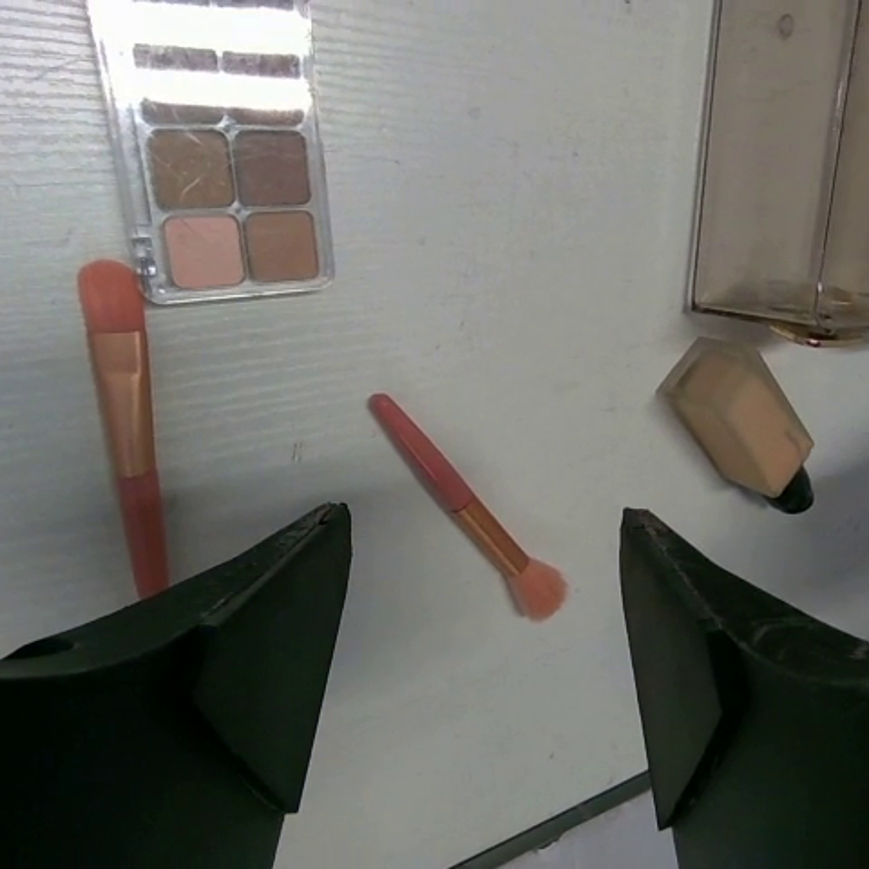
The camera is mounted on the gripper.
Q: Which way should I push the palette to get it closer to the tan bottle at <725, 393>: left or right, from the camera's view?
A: right
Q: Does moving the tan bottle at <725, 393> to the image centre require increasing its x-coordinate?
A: no
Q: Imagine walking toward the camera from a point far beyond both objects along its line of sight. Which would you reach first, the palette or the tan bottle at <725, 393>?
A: the tan bottle
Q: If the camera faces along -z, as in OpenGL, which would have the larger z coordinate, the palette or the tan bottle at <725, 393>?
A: the palette
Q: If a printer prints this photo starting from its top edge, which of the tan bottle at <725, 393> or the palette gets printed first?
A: the palette
